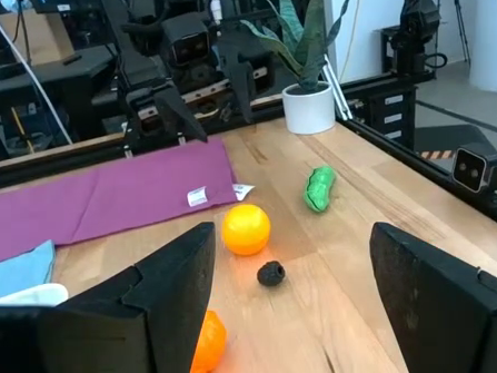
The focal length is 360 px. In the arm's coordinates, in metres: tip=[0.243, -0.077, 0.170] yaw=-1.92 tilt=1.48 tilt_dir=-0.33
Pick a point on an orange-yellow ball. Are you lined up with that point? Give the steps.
Orange-yellow ball: pixel (246, 221)
Going straight down, the gripper lands: below the picture
Gap right in the picture: about -0.051 m
Gap up in the picture: about 0.231 m
Picture right, in the arm's axes = (cos(yaw), sin(yaw)) = (cos(-1.92), sin(-1.92)) = (-0.342, -0.940)
Picture up, in the arm's axes = (-sin(yaw), cos(yaw)) = (0.940, -0.342)
Move = gap right * picture right + gap up * picture up = -0.051 * (-0.342, -0.940) + 0.231 * (0.940, -0.342) = (0.235, -0.031) m
Target = tip + move = (0.243, -0.077) + (0.235, -0.031) = (0.478, -0.108) m
Length of the move = sqrt(0.235^2 + (-0.031)^2) = 0.237 m
Lined up (within 0.02 m)? 0.237 >= 0.02, so no
